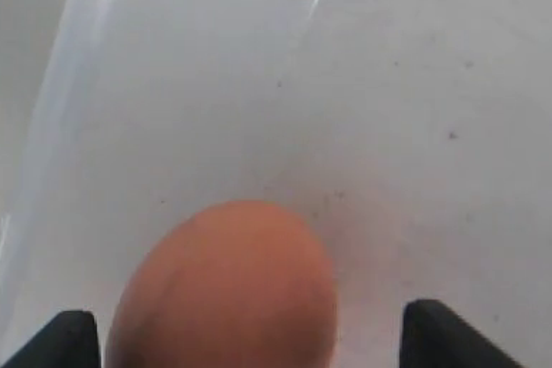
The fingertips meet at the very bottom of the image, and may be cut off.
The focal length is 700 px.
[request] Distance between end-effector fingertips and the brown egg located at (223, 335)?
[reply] About 0.3 in
